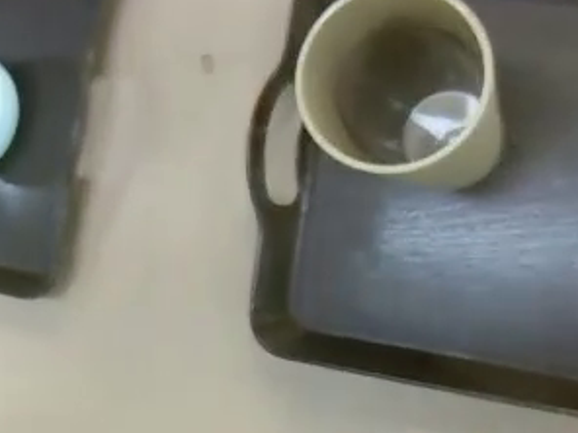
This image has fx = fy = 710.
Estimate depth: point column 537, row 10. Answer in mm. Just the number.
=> 437
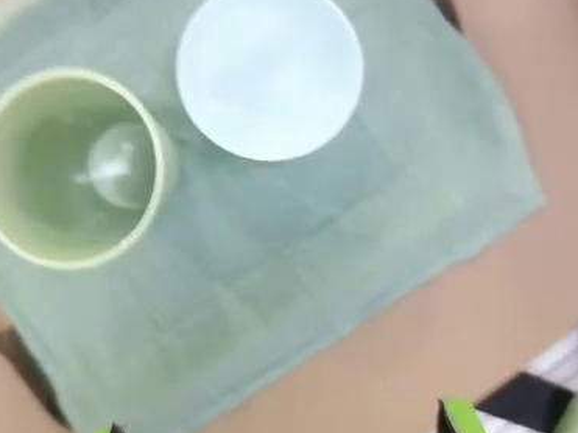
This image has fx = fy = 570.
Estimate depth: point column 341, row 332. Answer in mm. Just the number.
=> 420
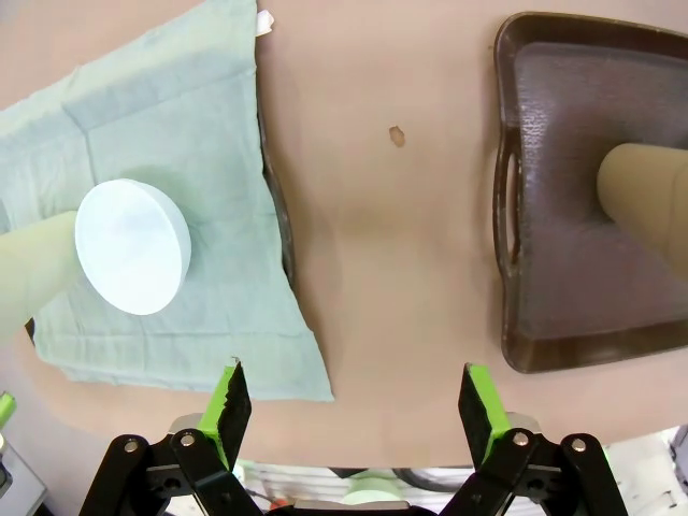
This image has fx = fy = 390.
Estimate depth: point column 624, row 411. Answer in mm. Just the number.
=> 344
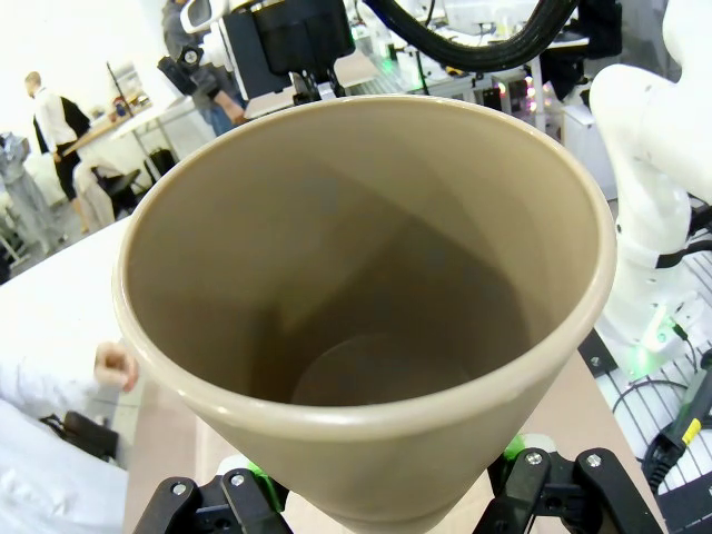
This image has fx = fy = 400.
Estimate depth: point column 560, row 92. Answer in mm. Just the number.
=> 1954
